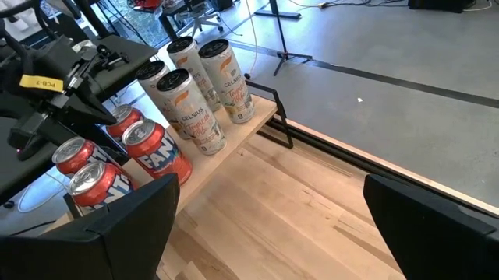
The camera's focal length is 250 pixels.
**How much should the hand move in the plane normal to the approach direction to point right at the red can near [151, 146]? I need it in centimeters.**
The in-plane displacement from the gripper axis to the red can near [151, 146] amounts to 16.1 centimeters to the left and 8.2 centimeters down.

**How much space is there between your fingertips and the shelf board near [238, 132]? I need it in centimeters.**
The fingertips are 38.9 centimeters from the shelf board near [238, 132].

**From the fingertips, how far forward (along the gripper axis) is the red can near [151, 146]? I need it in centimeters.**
24.6 centimeters ahead.

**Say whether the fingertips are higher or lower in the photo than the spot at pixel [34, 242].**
In the photo, the fingertips appear higher than the spot at pixel [34, 242].

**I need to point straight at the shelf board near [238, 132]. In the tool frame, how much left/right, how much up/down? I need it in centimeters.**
To center the shelf board near [238, 132] on the tool axis, the gripper moves 4.2 centimeters to the left and 10.4 centimeters down.

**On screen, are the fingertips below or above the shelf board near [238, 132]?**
In the image, the fingertips are below the shelf board near [238, 132].

